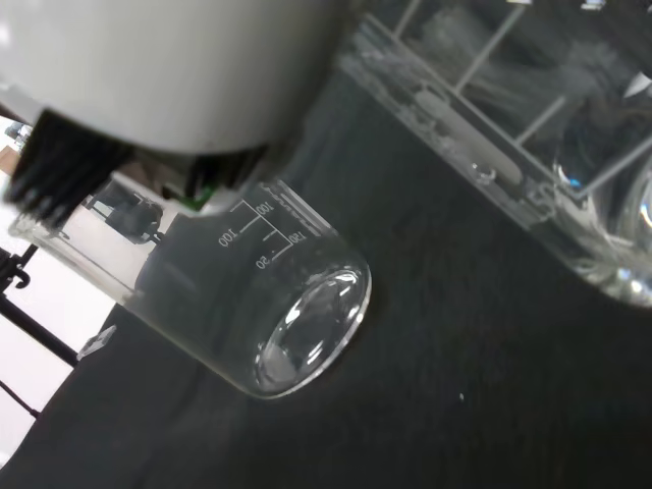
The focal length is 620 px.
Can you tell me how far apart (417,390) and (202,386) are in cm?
13.1

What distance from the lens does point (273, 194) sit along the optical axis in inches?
8.57

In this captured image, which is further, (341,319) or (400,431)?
(341,319)

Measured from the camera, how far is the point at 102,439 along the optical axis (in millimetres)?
307

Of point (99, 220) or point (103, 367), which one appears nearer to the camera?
point (99, 220)

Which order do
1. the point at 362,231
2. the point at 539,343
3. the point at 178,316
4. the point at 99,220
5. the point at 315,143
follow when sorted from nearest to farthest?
the point at 539,343 → the point at 99,220 → the point at 178,316 → the point at 362,231 → the point at 315,143

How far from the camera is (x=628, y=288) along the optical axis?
127mm

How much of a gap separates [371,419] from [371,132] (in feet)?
0.624

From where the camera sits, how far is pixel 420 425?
5.75 inches

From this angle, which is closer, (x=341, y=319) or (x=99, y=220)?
(x=99, y=220)

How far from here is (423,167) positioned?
0.243 metres

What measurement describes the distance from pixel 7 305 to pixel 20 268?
0.456ft

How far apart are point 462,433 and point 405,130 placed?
17.7 cm

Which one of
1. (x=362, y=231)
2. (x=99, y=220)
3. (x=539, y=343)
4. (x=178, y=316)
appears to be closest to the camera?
(x=539, y=343)

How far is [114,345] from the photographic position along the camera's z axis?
1.368ft

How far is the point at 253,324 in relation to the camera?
233 mm

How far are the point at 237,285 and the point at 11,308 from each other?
2.162 ft

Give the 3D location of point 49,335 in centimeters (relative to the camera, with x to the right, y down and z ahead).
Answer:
(-36.9, 11.9, 83.1)

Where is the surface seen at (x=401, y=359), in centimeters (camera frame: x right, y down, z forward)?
(2.0, 3.1, 16.9)

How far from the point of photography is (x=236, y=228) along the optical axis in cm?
23.3

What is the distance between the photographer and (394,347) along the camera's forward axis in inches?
6.88

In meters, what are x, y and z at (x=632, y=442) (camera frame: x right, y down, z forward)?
(0.051, 0.033, 0.105)
